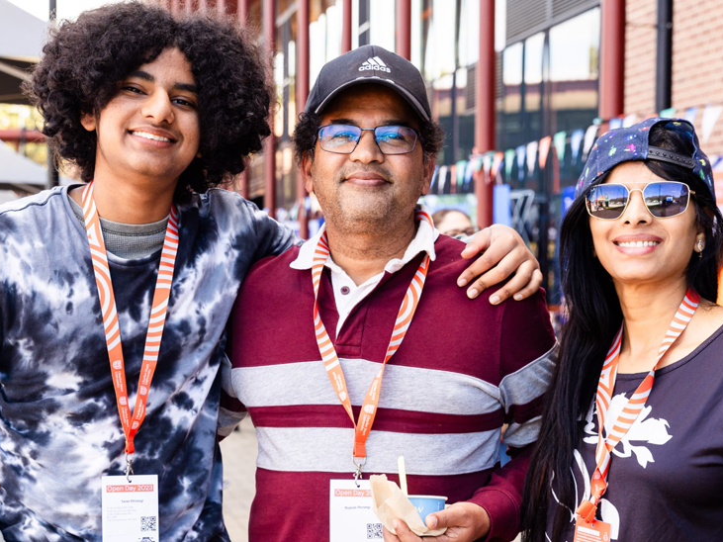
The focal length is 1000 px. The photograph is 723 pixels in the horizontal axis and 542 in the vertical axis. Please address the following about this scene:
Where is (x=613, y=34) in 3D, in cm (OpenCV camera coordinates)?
(123, -116, 495)

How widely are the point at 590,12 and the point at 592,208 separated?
749 cm

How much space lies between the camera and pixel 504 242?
7.65ft

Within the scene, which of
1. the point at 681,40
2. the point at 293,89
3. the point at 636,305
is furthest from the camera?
the point at 293,89

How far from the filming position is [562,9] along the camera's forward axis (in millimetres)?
9560

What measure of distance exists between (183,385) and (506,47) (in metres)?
9.12

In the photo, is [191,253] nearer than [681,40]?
Yes

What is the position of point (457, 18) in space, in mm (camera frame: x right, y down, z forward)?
(1042, -2754, 10981)

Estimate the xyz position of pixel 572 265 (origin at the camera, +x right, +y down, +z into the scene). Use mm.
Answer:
(460, -12, 2210)

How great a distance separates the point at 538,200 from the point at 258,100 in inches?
297

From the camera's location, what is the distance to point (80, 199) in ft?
7.67

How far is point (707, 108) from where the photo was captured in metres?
4.64

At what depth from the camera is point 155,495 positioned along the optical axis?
2.21 m

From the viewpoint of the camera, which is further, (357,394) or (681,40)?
(681,40)

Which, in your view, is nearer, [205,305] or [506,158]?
[205,305]

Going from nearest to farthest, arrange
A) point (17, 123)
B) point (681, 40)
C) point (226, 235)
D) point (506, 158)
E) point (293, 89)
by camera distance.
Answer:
point (226, 235)
point (506, 158)
point (681, 40)
point (293, 89)
point (17, 123)

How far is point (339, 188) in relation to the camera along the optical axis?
233 cm

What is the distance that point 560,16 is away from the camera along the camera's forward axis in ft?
31.4

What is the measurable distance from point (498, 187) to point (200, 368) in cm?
493

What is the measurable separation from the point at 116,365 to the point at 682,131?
129 centimetres

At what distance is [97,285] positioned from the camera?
7.26ft

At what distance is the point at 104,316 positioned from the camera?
2.19 m

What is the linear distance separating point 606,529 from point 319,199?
100cm
